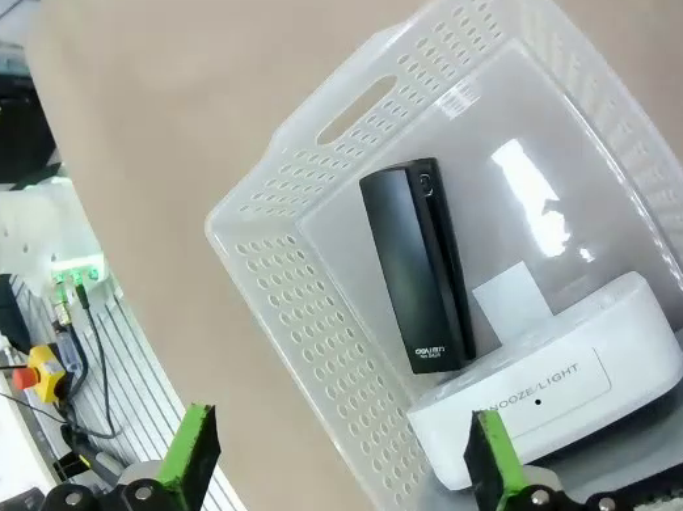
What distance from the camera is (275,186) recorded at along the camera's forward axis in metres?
0.256

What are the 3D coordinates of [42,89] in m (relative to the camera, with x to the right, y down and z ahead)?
(-0.282, -0.162, 0.371)

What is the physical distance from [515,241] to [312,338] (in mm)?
127

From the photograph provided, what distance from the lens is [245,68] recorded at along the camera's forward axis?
0.292 m

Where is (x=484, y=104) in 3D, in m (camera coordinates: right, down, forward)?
(0.078, -0.082, 0.242)

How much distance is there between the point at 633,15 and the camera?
204 millimetres

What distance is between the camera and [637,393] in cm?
18.4

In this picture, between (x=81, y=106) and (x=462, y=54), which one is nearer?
(x=462, y=54)

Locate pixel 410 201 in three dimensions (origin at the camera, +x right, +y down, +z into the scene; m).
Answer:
(0.036, -0.028, 0.243)

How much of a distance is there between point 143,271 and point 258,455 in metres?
0.165

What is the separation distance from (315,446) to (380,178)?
0.606 feet

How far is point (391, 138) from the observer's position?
0.264 metres

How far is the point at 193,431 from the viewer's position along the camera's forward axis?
0.117m

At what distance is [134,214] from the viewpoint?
1.119 feet

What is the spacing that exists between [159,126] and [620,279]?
31.5 cm

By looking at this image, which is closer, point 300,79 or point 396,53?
point 396,53

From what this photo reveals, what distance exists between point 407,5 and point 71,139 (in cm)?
29.9

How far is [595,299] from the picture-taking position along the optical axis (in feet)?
0.709

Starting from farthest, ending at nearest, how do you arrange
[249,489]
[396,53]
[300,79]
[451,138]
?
[249,489]
[300,79]
[451,138]
[396,53]

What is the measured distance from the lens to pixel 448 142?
0.828 ft

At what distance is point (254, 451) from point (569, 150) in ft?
0.953

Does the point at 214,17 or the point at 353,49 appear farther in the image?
the point at 214,17

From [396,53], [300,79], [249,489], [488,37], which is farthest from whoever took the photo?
[249,489]
